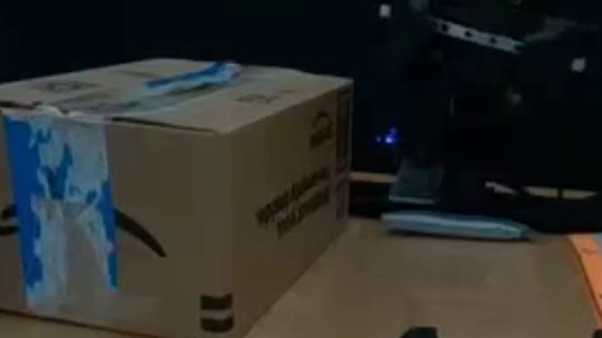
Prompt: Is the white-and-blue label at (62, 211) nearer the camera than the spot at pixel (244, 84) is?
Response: yes

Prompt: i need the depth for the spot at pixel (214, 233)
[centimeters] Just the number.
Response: 46.5

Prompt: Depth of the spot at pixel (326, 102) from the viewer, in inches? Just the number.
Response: 24.4

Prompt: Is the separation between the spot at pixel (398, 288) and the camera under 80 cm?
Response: yes

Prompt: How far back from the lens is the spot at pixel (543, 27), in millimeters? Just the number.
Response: 553

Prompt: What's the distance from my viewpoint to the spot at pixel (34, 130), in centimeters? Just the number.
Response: 48.7

